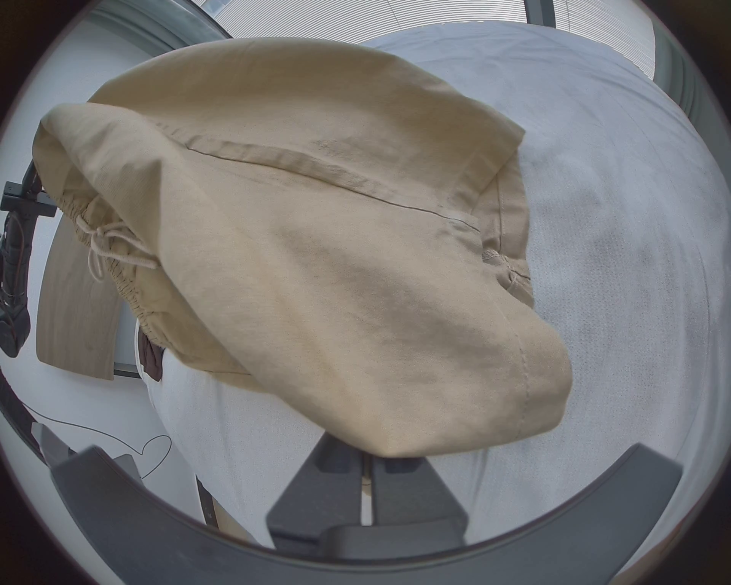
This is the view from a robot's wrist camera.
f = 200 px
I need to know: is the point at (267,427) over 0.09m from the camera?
Yep.
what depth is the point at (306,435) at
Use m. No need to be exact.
~0.13m.
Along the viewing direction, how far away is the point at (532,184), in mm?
~105mm.
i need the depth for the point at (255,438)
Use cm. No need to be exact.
~15cm.
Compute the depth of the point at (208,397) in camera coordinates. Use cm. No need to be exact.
~20cm.
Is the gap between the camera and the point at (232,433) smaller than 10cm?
Nope.
